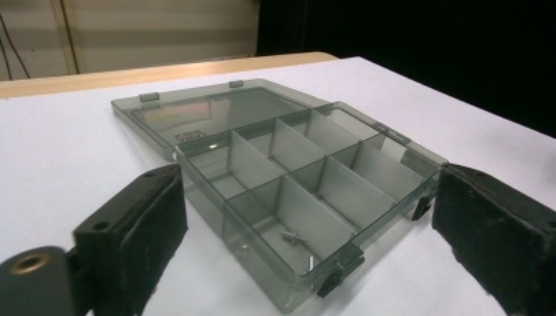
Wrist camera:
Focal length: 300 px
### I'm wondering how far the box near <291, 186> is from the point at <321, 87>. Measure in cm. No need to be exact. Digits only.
30

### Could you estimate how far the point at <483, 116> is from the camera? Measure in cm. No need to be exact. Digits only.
49

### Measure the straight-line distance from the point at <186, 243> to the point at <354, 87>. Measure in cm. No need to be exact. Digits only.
39

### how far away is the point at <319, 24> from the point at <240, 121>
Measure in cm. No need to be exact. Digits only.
102

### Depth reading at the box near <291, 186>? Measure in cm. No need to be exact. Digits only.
20

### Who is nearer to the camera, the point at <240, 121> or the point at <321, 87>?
point at <240, 121>

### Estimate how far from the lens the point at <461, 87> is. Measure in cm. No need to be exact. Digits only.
79

